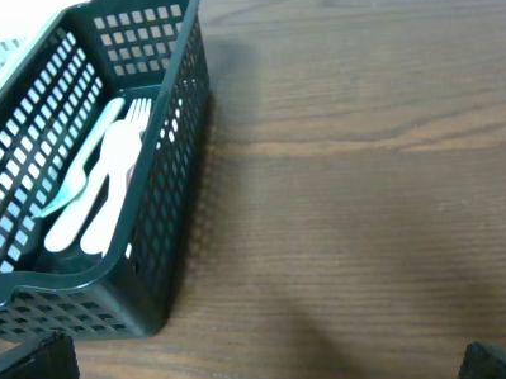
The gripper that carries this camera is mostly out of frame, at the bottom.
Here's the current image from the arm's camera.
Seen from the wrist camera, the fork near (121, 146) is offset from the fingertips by 5 inches left.
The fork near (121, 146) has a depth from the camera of 13 inches.
